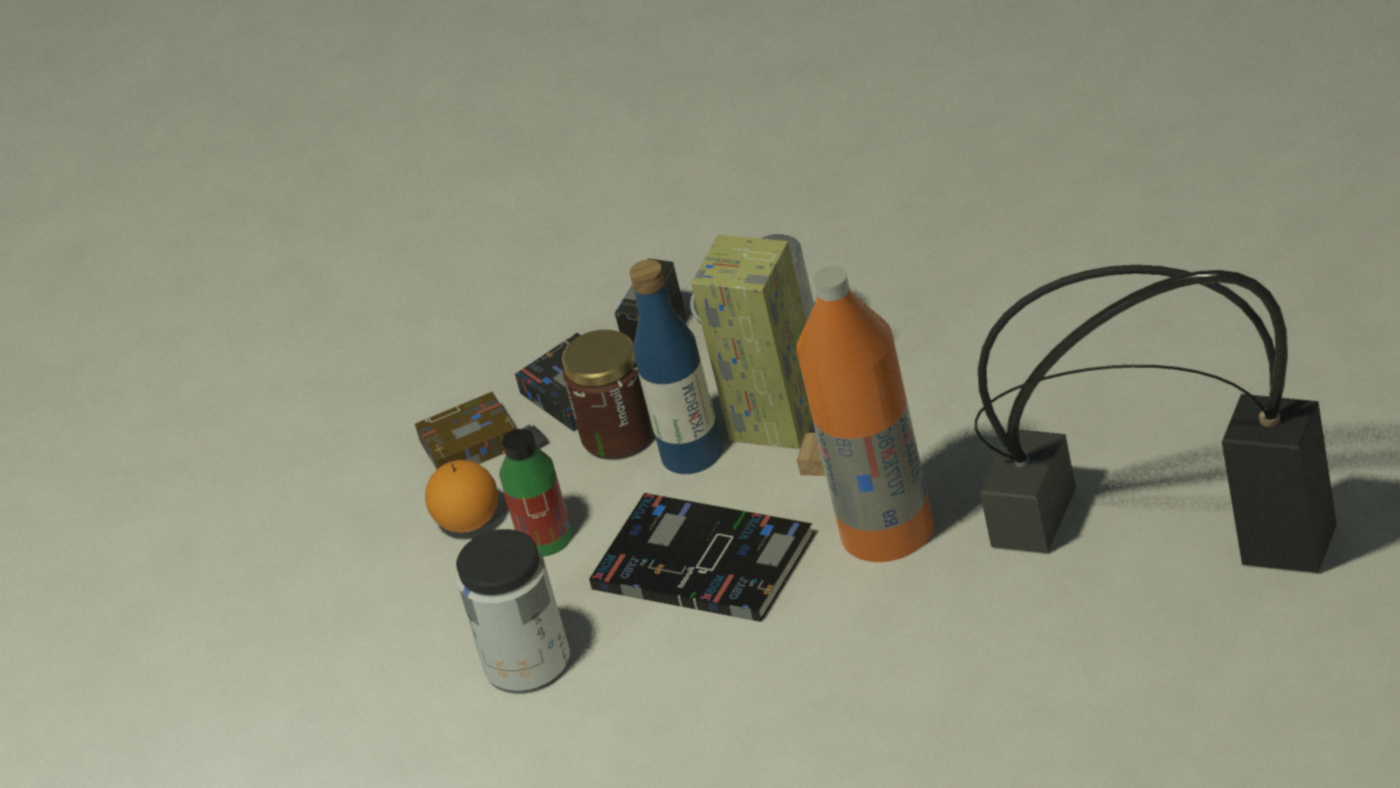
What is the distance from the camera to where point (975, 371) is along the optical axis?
5.027m

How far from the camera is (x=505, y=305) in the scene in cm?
523.6

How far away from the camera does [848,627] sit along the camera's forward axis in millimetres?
4792

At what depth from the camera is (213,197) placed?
5461 millimetres

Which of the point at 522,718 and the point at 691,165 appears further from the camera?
the point at 691,165

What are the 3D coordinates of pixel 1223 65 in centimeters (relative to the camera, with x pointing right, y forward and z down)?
(53.0, 530.9, -33.3)

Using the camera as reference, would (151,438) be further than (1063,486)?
Yes

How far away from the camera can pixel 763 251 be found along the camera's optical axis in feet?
16.084

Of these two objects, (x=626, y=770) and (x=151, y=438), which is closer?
(x=626, y=770)

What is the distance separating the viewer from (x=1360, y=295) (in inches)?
197.03

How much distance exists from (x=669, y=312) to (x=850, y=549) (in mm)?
279

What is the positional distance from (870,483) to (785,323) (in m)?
0.216

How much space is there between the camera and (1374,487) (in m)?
4.800

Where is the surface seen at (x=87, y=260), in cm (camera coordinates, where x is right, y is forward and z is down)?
(-63.3, 542.1, -13.8)

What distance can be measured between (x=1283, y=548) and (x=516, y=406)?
817 millimetres

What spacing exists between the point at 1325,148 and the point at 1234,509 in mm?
601

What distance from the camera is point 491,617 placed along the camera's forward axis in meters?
4.744
